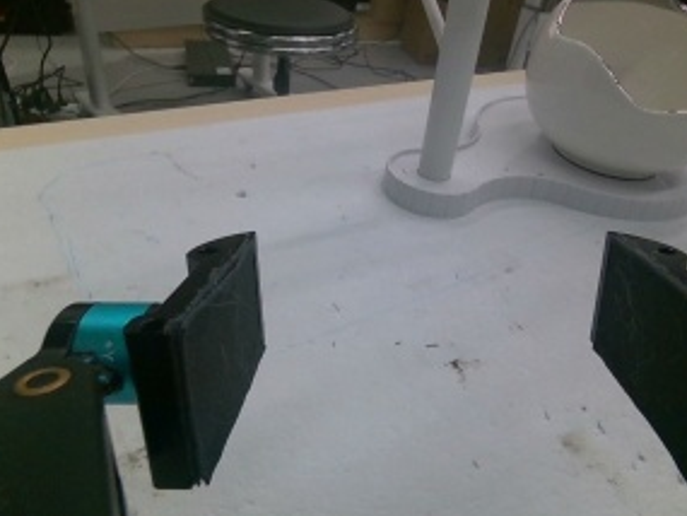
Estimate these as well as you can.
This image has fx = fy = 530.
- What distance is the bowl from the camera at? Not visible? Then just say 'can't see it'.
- 0.357 meters.
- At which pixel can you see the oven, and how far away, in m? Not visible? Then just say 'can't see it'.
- can't see it
